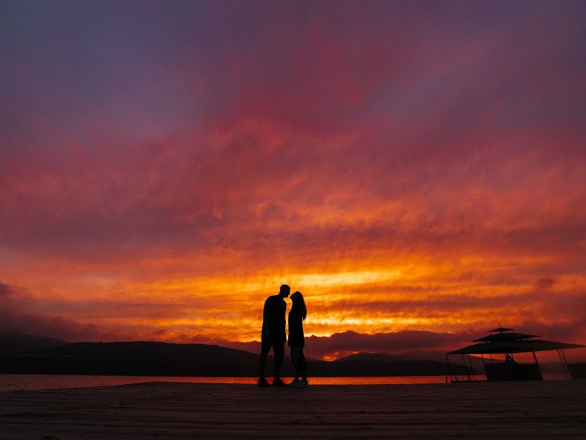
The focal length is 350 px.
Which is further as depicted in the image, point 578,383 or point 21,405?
point 578,383

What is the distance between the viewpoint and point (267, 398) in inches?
233

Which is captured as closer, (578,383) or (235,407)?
(235,407)

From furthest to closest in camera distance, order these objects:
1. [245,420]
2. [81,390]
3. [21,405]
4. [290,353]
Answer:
1. [290,353]
2. [81,390]
3. [21,405]
4. [245,420]

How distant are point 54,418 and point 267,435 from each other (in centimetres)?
230

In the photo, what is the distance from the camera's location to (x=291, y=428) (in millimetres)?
3101

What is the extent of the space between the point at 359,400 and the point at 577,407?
9.32 feet

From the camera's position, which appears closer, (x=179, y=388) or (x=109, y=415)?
(x=109, y=415)

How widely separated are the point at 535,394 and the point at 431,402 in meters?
3.07

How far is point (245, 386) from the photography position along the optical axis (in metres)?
9.72

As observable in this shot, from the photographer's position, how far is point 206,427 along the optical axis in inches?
125

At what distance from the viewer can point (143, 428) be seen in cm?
308

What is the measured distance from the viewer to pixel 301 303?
9.91 metres

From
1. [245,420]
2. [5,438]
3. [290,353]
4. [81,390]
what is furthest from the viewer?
[290,353]

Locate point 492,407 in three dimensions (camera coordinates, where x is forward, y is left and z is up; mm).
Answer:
(4592, -2601, -2476)

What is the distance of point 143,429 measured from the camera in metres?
3.05

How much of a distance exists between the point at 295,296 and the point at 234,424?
669cm

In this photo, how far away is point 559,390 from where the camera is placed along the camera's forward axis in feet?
25.6

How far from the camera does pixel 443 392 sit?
23.7ft

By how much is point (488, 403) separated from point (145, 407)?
4.75m

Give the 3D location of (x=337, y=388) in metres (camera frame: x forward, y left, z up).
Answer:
(8.52, -1.08, -4.13)

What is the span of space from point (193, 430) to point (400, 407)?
289cm

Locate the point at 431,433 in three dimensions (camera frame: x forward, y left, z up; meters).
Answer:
(2.93, -1.16, -1.79)
